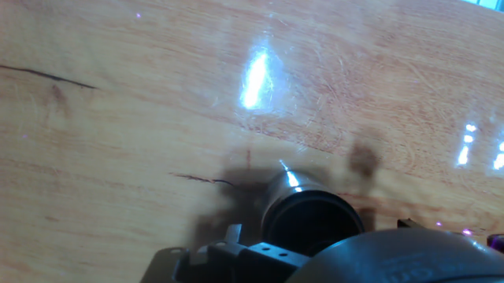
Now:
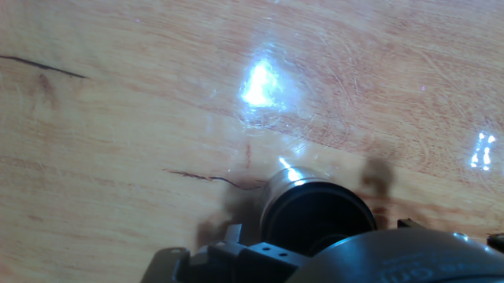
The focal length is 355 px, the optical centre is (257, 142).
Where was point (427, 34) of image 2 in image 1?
[413, 47]
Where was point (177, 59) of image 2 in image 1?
[181, 70]
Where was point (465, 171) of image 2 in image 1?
[448, 173]
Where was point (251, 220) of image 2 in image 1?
[250, 220]
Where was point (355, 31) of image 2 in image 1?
[347, 44]
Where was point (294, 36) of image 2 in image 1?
[290, 49]
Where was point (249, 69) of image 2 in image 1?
[248, 79]
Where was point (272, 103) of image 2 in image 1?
[270, 111]
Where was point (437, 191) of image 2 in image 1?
[422, 191]
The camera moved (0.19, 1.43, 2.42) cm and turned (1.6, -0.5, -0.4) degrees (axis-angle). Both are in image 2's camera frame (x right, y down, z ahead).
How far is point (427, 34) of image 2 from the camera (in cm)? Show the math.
In image 1: (413, 47)
Lens distortion: small
With the camera's turn undone = (413, 47) rotated by (-1.6, 0.5, 0.4) degrees = (416, 58)
Parallax in y = 58 - 34 = 24 px
Pixels from centre = 58 - 142 = -84 px
Depth = (focal length * move down - pixels from centre * move ahead) / parallax = (355 * 1.43 - (-84) * 2.42) / 24 = (507.65 - (-203.28)) / 24 = 710.93 / 24 = 29.6 cm
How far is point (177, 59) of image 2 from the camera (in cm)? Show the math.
In image 1: (181, 70)
Lens distortion: small
With the camera's turn undone = (181, 70) rotated by (-1.6, 0.5, 0.4) degrees = (185, 80)
Parallax in y = 80 - 59 = 21 px
Pixels from centre = 80 - 142 = -62 px
Depth = (focal length * move down - pixels from centre * move ahead) / parallax = (355 * 1.43 - (-62) * 2.42) / 21 = (507.65 - (-150.04)) / 21 = 657.69 / 21 = 31.3 cm
